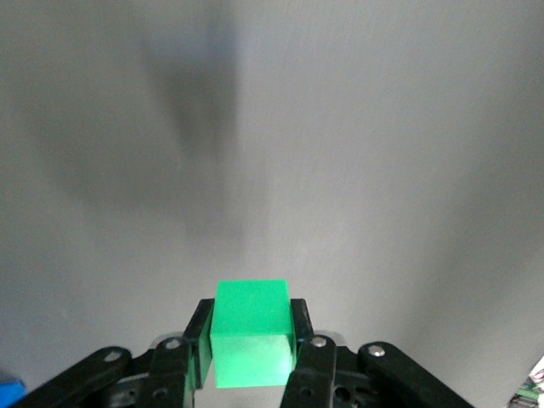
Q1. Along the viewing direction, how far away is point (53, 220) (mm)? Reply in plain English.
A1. The distance from the camera to point (53, 220) is 236 mm.

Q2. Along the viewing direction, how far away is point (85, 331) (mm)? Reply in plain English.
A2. The distance from the camera to point (85, 331) is 304 mm.

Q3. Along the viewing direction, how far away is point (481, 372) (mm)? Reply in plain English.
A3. The distance from the camera to point (481, 372) is 414 mm.

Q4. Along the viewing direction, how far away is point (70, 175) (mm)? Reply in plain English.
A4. The distance from the camera to point (70, 175) is 218 mm.

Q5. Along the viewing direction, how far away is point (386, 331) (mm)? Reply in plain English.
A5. The distance from the camera to point (386, 331) is 346 mm.

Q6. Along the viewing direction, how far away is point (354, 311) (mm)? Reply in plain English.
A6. The distance from the camera to point (354, 311) is 324 mm.

